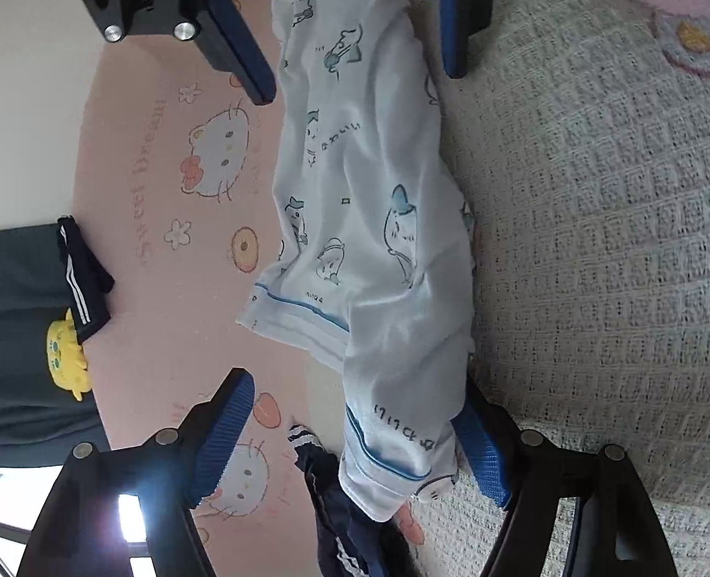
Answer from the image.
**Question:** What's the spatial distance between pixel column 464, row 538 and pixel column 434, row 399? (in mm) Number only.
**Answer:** 88

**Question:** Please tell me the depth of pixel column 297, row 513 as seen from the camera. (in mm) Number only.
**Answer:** 443

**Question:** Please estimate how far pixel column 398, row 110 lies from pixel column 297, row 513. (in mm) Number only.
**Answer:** 581

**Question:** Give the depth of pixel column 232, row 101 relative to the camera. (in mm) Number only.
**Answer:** 453

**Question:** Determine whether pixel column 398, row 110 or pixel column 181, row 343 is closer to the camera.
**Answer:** pixel column 398, row 110

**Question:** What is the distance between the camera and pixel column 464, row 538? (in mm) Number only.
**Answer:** 107

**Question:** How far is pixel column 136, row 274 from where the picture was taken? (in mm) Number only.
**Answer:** 458

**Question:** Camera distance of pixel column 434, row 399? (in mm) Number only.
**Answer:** 90

